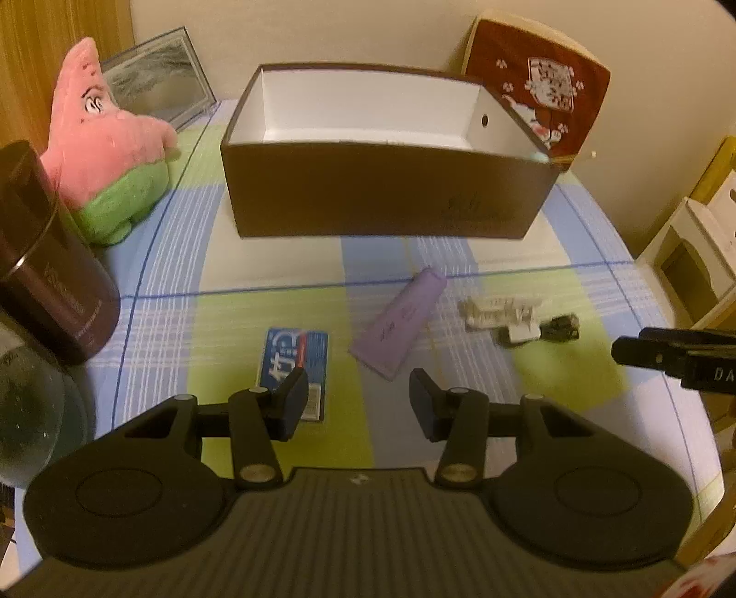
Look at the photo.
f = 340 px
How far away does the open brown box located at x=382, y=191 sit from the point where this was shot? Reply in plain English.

About 12.6 inches.

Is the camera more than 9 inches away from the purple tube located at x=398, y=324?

Yes

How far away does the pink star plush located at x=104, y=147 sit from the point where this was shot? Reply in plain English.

10.0 inches from the camera.

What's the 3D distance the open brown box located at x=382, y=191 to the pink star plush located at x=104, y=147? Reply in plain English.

Estimated: 11.5 inches.

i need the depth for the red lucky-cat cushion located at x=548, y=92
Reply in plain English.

It's 16.4 inches away.

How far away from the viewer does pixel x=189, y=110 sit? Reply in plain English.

19.1 inches from the camera.

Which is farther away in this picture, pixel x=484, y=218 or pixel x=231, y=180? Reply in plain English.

Pixel x=484, y=218 is further.

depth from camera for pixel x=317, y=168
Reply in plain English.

About 11.4 inches from the camera.

